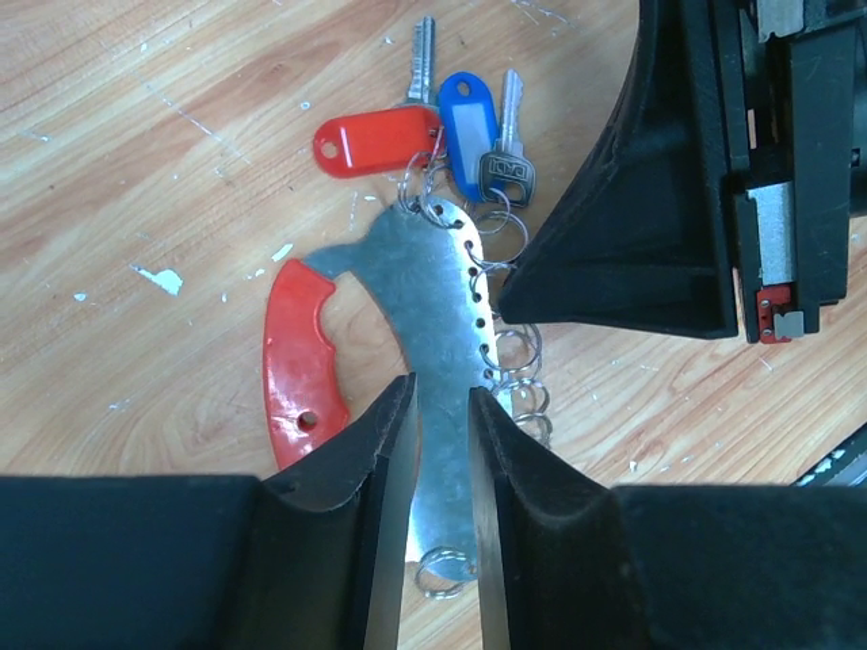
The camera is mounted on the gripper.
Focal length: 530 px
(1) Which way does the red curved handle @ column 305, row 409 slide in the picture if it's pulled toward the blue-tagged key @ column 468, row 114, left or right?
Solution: right
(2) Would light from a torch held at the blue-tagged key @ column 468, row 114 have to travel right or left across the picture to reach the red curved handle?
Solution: left
